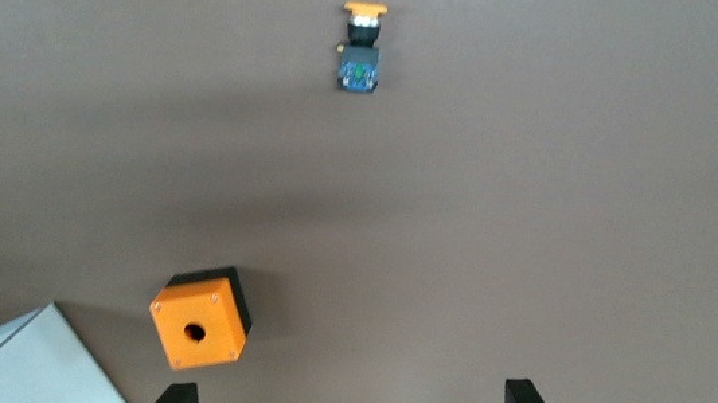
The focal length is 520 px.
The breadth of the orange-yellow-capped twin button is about 9.1cm.
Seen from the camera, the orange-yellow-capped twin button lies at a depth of 51.4cm.
